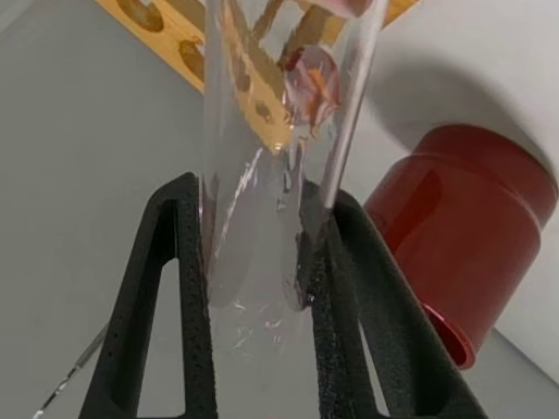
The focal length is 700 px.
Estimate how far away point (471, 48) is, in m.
0.282
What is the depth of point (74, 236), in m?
0.438
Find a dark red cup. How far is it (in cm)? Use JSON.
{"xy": [460, 205], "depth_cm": 30.3}
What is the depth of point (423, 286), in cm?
28.7
